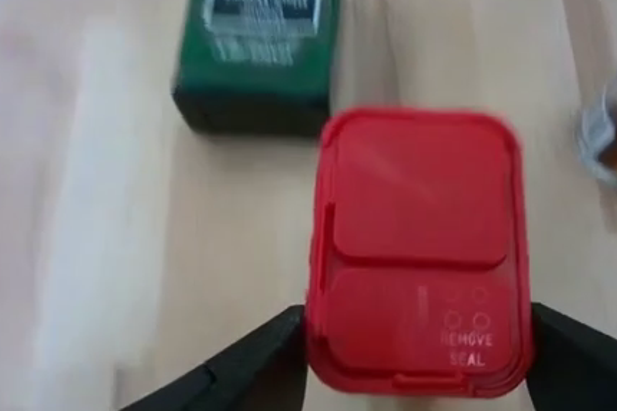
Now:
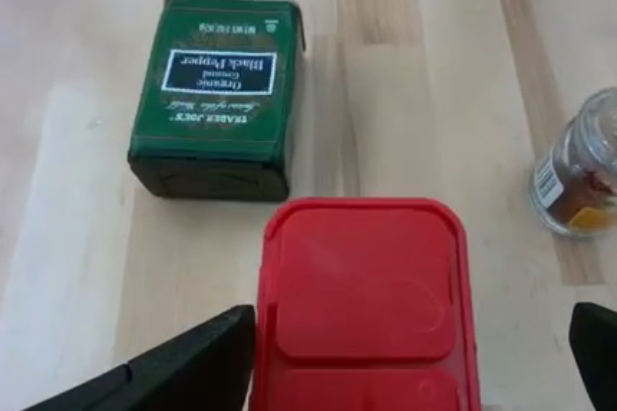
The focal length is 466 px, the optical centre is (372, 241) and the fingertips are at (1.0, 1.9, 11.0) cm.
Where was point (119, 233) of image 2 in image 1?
[162, 170]
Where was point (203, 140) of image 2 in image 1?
[247, 76]
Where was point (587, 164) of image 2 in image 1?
out of view
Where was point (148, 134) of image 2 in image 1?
[192, 70]
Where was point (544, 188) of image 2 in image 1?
[593, 133]
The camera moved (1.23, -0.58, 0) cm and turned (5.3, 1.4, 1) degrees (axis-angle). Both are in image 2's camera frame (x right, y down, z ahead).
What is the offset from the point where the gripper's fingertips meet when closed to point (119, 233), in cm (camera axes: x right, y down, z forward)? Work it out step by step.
Same point in image 1: (162, 170)
Lens distortion: small
Corrected for the turn = (162, 170) rotated by (-5.3, -1.4, -1) degrees = (149, 217)
Disparity in x = 149 - 119 = 30 px
Pixels from centre = 149 - 372 = -223 px
Depth = (focal length * move right - pixels from centre * move ahead) / disparity = (466 * 1.23 - (-223) * 0) / 30 = (573.18 - 0) / 30 = 573.18 / 30 = 19.1 cm
Right of the camera = (x - centre x) * depth / focal length = (119 - 372) * 19.1 / 466 = -10.4 cm
Down from the camera = (y - centre y) * depth / focal length = (233 - 241) * 19.1 / 466 = -0.3 cm
From the fingertips = (right, down, depth) - fingertips = (-10.4, -0.3, 19.1) - (1.0, 1.9, 11.0) = (-11.4, -2.2, 8.1) cm
Is that point where the fingertips would close? no
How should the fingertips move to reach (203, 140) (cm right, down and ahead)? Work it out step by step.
Same point in image 1: (247, 76)
Lens distortion: small
Corrected for the turn = (247, 76) rotated by (-5.3, -1.4, -1) degrees = (236, 124)
Disparity in x = 236 - 203 = 33 px
Pixels from centre = 236 - 372 = -136 px
Depth = (focal length * move right - pixels from centre * move ahead) / disparity = (466 * 1.23 - (-136) * 0) / 33 = (573.18 - 0) / 33 = 573.18 / 33 = 17.4 cm
Right of the camera = (x - centre x) * depth / focal length = (203 - 372) * 17.4 / 466 = -6.3 cm
Down from the camera = (y - centre y) * depth / focal length = (140 - 241) * 17.4 / 466 = -3.8 cm
From the fingertips = (right, down, depth) - fingertips = (-6.3, -3.8, 17.4) - (1.0, 1.9, 11.0) = (-7.3, -5.7, 6.4) cm
Is that point where the fingertips would close? no
